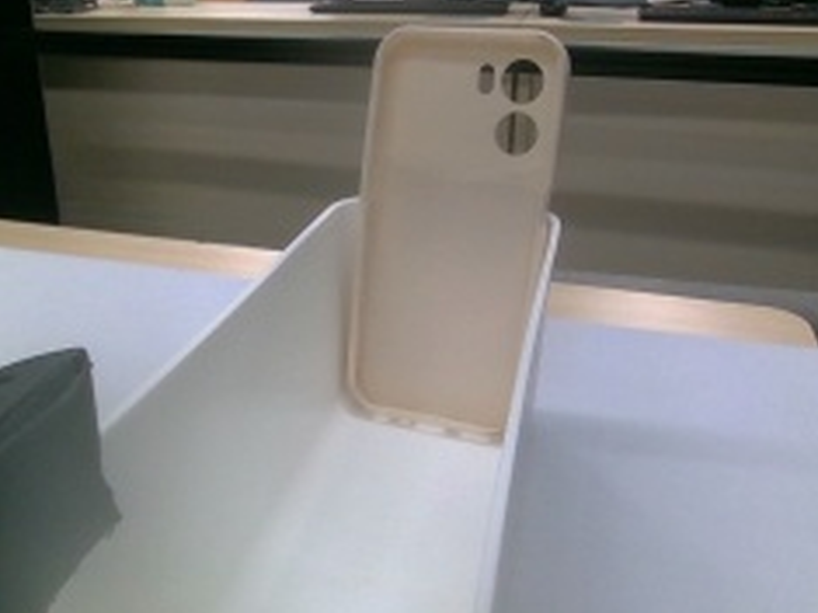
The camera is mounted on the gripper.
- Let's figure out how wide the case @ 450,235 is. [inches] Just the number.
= 3.2
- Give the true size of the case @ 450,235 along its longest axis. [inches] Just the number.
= 6.6
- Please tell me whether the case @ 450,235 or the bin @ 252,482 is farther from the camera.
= case
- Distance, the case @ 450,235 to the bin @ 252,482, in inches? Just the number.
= 5.4
